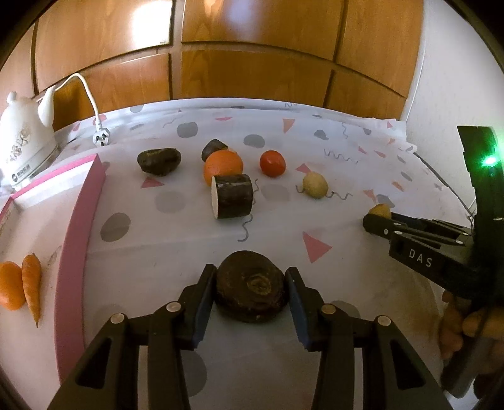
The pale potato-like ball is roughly 30 mm across.
